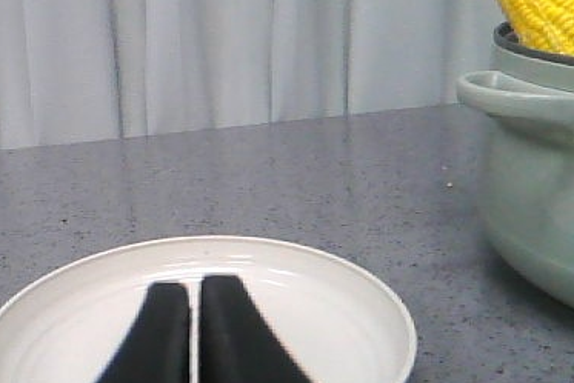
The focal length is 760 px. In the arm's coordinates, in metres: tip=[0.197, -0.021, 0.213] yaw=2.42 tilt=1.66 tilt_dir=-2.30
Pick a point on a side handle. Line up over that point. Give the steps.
Side handle: pixel (537, 105)
Where the gripper would land: below the image
Error right in the image ≈ 0.153 m
Error up in the image ≈ 0.213 m
Image right, in the arm's axes = (cos(yaw), sin(yaw)) = (cos(2.42), sin(2.42)) = (-0.751, 0.661)
Image up, in the arm's axes = (-sin(yaw), cos(yaw)) = (-0.661, -0.751)
Move = error right × image right + error up × image up = 0.153 × (-0.751, 0.661) + 0.213 × (-0.661, -0.751) = (-0.256, -0.059) m
Target = tip + move = (0.197, -0.021) + (-0.256, -0.059) = (-0.059, -0.080) m
Distance to move = √((-0.256)² + (-0.059)²) = 0.263 m
Lined up before moving (within 0.02 m)? 0.263 ≥ 0.02, so no
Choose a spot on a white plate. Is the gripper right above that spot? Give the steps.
White plate: pixel (70, 339)
Where the gripper would land: below the image
Error right in the image ≈ -0.063 m
Error up in the image ≈ 0.229 m
Image right, in the arm's axes = (cos(yaw), sin(yaw)) = (cos(2.42), sin(2.42)) = (-0.751, 0.661)
Image up, in the arm's axes = (-sin(yaw), cos(yaw)) = (-0.661, -0.751)
Move = error right × image right + error up × image up = -0.063 × (-0.751, 0.661) + 0.229 × (-0.661, -0.751) = (-0.104, -0.214) m
Target = tip + move = (0.197, -0.021) + (-0.104, -0.214) = (0.093, -0.235) m
Distance to move = √((-0.104)² + (-0.214)²) = 0.238 m
Lined up (within 0.02 m)? 0.238 ≥ 0.02, so no
